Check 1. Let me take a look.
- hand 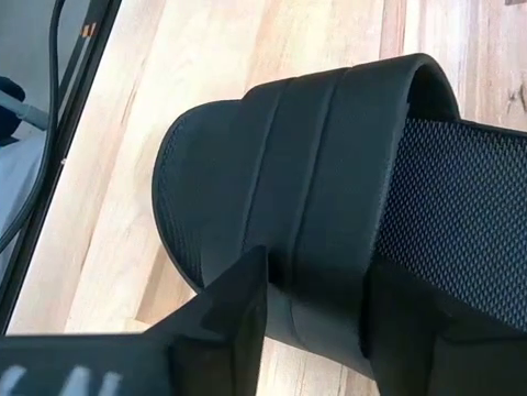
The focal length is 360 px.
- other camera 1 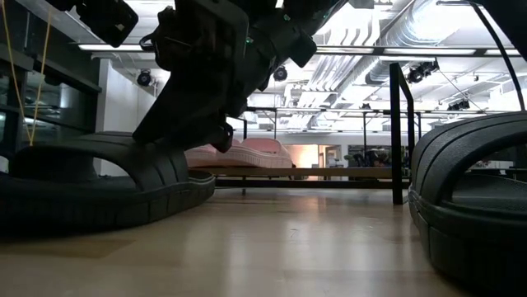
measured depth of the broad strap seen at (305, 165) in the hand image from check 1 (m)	0.112
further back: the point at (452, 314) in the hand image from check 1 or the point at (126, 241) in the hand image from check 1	point at (126, 241) in the hand image from check 1
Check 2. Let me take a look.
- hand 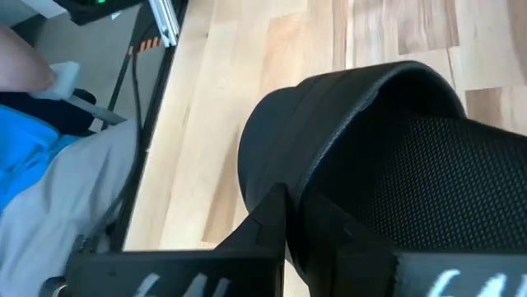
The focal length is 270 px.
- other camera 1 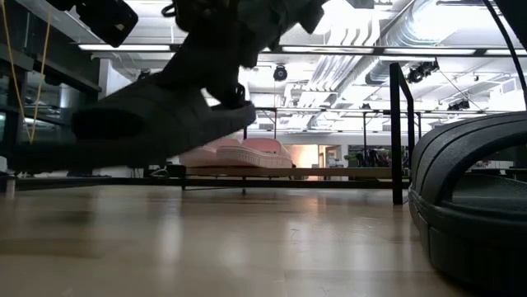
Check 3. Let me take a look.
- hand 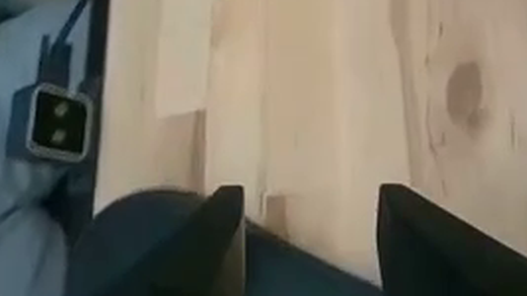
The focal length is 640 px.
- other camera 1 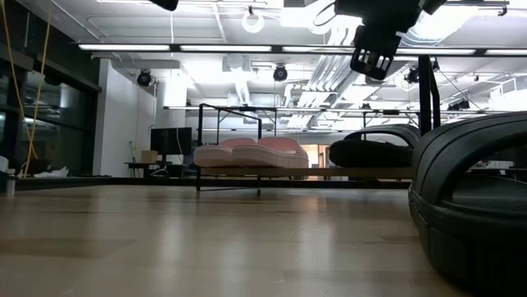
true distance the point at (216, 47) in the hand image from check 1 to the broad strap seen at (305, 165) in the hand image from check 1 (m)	0.154
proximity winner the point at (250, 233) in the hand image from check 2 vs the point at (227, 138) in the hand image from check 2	point at (250, 233) in the hand image from check 2
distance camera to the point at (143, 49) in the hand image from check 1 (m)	0.263
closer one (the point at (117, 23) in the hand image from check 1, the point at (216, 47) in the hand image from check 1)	point at (216, 47) in the hand image from check 1
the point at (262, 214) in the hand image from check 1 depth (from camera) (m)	0.118
